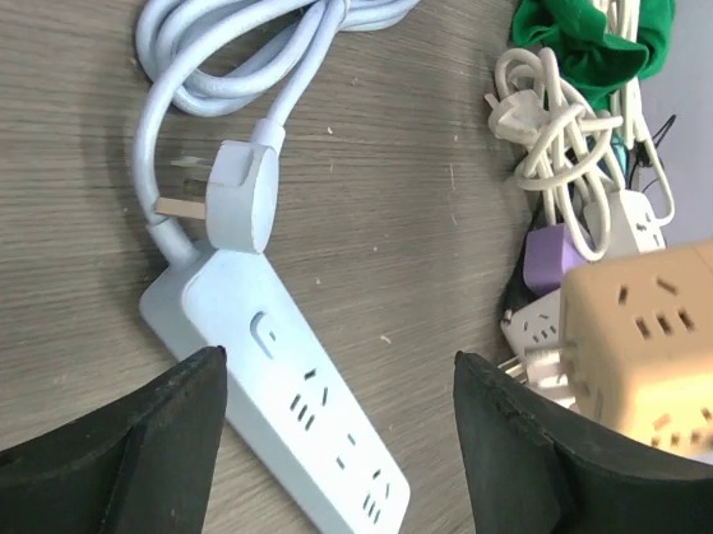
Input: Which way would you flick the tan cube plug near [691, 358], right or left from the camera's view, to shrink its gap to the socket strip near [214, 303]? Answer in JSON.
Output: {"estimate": "left"}
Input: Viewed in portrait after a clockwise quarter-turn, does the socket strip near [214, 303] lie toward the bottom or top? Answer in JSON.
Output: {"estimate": "top"}
